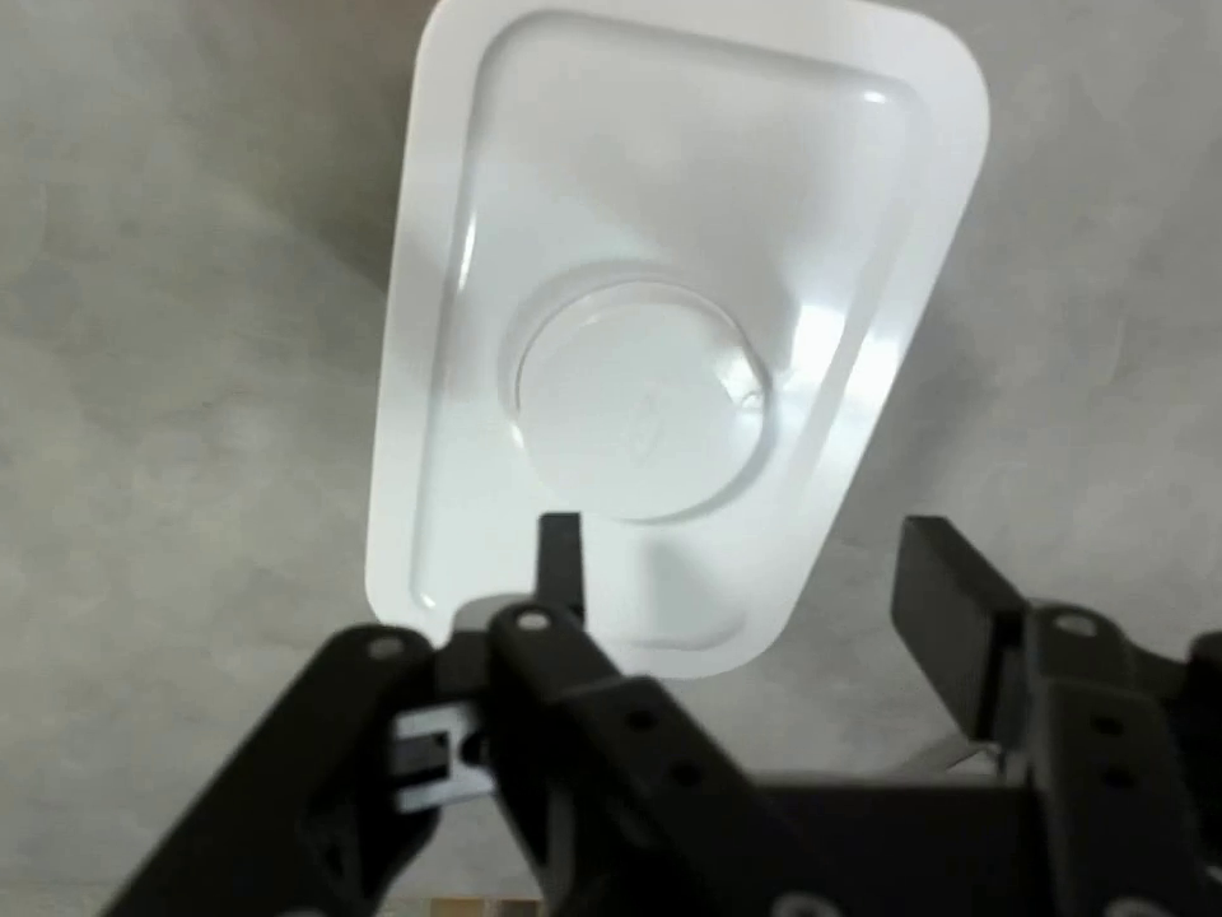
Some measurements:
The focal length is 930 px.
[INFO] the round button seen at (644,401) aperture needed: 2.0 inches
[INFO] sensor-to-round button seen at (644,401) distance: 7.6 inches
